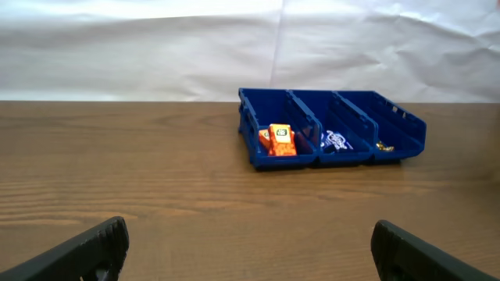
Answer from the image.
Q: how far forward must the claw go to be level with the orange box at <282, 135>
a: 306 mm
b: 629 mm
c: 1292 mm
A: a
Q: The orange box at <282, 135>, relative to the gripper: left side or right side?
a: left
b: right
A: b
